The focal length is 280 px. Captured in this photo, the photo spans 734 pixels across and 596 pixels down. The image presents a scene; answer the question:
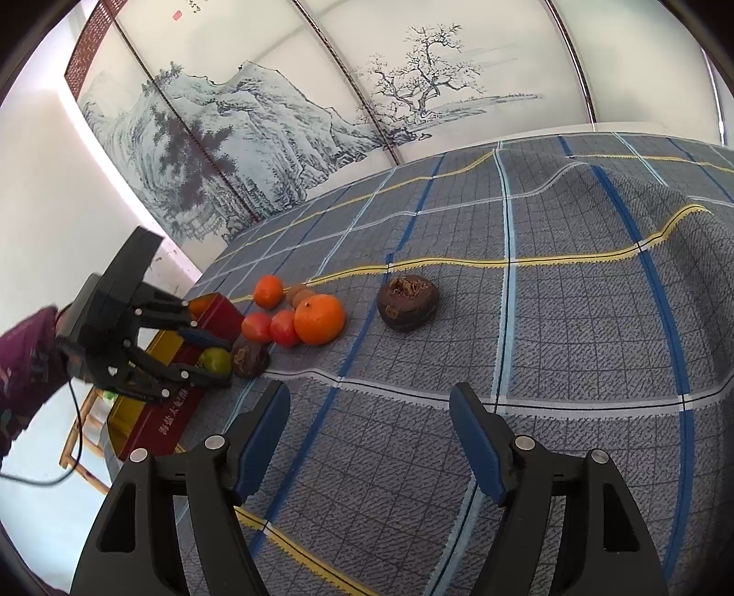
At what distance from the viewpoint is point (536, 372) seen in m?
0.12

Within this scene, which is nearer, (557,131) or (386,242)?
(386,242)

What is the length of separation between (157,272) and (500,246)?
1329 millimetres

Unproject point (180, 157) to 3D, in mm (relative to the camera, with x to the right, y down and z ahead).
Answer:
(-627, -508, 685)

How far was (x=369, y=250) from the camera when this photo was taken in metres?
0.29

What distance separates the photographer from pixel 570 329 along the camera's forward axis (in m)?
0.12

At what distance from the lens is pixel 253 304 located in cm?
35.1

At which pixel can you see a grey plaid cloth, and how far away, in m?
[573, 321], 0.127 m

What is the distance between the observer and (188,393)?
24.3 centimetres

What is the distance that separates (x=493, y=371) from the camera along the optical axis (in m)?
0.14

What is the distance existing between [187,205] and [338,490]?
42.53 inches

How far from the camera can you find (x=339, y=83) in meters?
0.50

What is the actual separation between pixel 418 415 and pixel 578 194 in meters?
0.22

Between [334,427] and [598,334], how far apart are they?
161 mm

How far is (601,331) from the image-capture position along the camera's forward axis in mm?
113

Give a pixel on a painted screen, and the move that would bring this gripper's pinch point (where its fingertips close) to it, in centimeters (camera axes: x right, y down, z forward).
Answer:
[275, 115], offset (-24.2, -54.1, 44.5)

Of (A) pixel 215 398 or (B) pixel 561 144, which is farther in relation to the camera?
(B) pixel 561 144

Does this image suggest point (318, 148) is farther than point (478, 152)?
Yes

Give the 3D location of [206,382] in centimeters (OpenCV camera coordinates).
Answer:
(-15.4, 6.9, 23.1)
